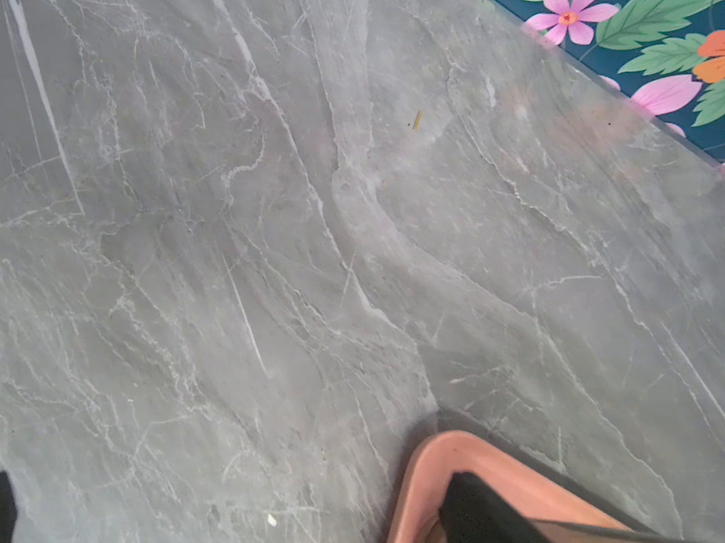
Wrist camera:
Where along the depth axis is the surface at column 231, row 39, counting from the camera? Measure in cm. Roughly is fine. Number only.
28
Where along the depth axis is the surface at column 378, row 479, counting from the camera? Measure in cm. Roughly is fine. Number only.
27
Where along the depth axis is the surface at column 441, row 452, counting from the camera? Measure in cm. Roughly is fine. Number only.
29
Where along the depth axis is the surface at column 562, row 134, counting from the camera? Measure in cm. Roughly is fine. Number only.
42
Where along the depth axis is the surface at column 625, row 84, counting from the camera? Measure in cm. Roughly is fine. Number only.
49
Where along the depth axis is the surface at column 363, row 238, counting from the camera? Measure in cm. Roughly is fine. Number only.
30
